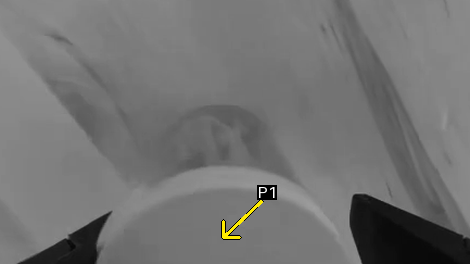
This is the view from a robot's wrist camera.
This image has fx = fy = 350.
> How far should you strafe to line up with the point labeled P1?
Left 11 millimeters
